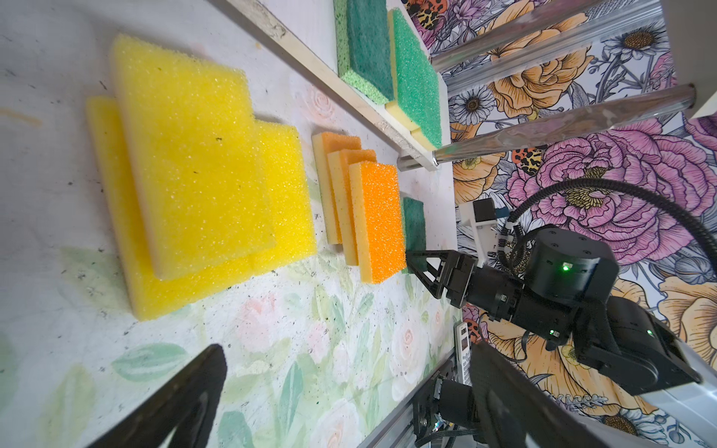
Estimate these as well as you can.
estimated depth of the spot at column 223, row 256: 149mm
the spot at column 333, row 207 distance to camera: 277mm
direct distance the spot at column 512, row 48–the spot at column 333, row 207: 786mm
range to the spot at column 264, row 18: 170mm
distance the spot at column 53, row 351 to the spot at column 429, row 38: 828mm
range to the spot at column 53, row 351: 123mm
